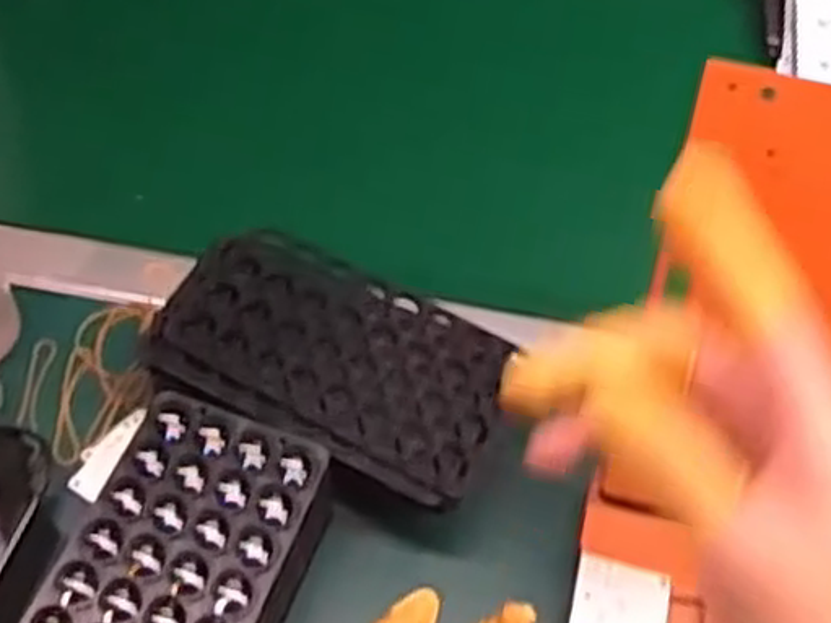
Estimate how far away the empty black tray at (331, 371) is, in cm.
63.0
